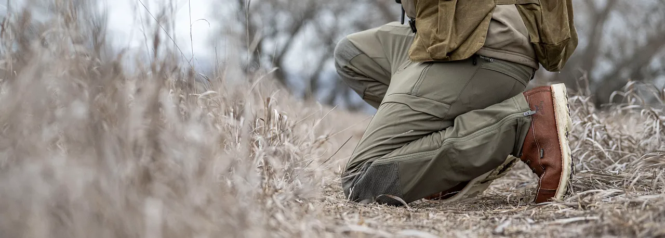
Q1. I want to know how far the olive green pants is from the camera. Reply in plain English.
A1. Maybe 5.4 feet.

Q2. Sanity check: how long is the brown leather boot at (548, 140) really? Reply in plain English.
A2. That's around 0.9 feet.

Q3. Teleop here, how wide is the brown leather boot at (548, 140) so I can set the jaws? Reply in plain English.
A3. Roughly 0.3 feet.

